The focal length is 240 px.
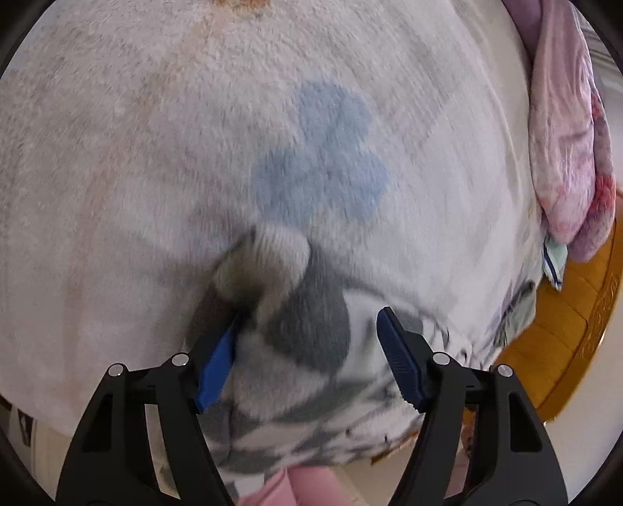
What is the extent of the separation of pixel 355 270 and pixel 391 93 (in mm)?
118

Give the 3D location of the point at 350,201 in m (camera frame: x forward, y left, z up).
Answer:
(0.137, -0.022, 0.030)

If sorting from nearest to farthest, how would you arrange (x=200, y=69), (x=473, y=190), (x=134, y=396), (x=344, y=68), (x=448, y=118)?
(x=134, y=396)
(x=200, y=69)
(x=344, y=68)
(x=448, y=118)
(x=473, y=190)

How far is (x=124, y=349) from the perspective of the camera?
109mm

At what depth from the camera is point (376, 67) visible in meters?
0.110

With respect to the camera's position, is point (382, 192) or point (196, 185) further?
point (382, 192)

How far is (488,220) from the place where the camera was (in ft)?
0.740

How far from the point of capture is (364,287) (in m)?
0.155

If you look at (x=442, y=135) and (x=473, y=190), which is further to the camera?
(x=473, y=190)

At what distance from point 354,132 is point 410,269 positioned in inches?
4.50

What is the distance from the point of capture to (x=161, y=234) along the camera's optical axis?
3.95 inches

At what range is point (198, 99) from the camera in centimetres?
8.3

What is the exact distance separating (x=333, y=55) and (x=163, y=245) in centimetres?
13.5

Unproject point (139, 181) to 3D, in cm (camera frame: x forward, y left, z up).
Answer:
(8.6, 8.0, 3.3)

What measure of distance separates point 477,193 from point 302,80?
199 millimetres

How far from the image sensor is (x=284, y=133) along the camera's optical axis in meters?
0.108

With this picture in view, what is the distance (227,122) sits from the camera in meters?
0.094

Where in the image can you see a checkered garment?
[308, 331]
